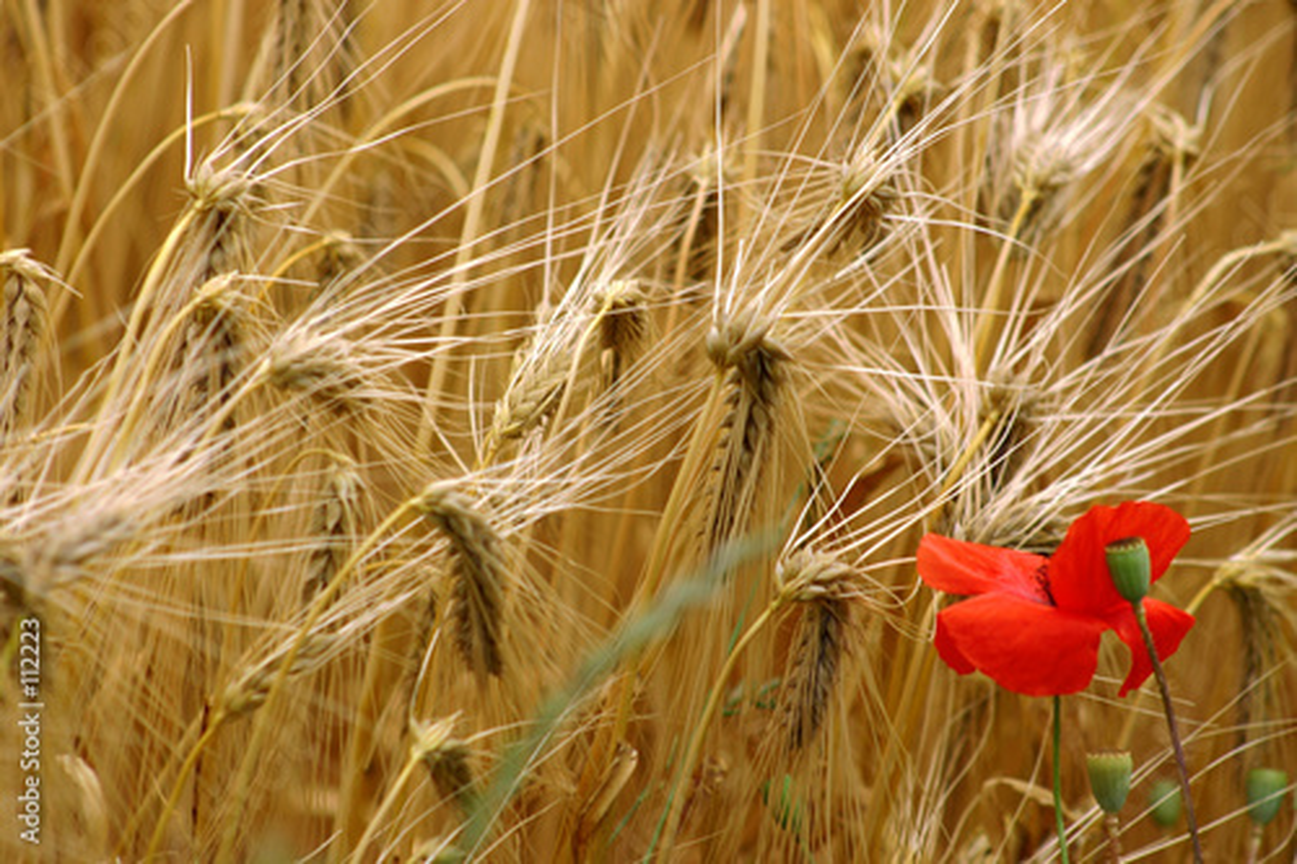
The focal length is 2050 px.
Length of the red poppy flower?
Physically, the red poppy flower is about 7.2cm in length.
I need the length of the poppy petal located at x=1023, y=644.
Along its longest axis, the poppy petal located at x=1023, y=644 measures 4.5cm.
